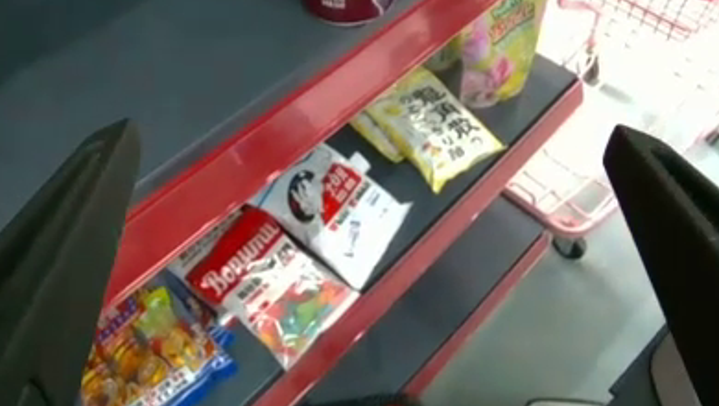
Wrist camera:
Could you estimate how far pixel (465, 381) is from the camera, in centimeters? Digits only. 120.7
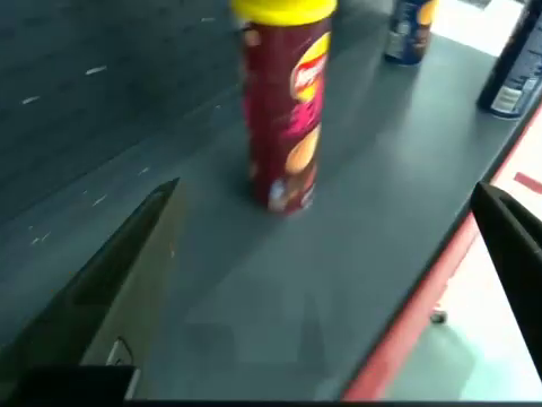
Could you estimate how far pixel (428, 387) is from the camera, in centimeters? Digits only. 112.7
